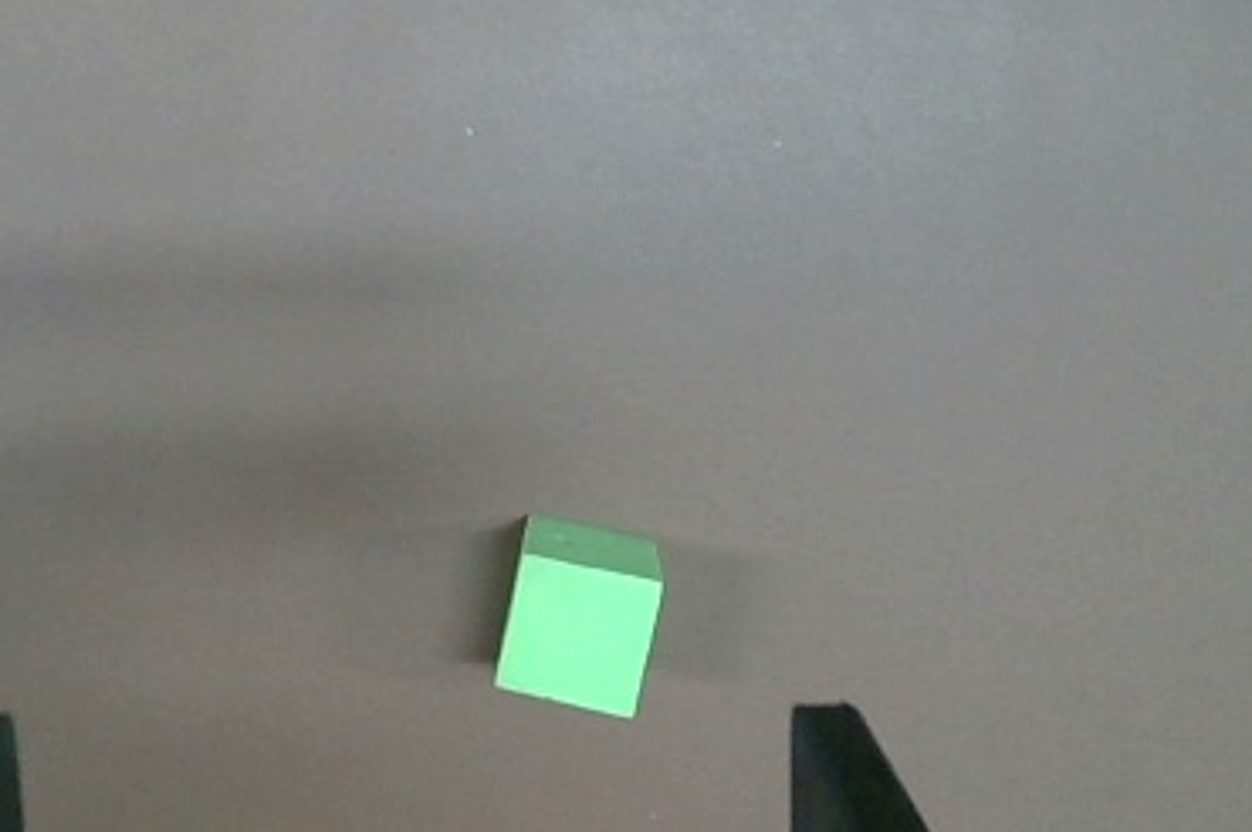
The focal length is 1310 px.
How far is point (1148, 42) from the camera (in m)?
0.574
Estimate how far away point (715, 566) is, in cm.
59.8
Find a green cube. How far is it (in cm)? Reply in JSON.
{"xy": [590, 583], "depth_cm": 54.4}
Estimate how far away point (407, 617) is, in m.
0.602
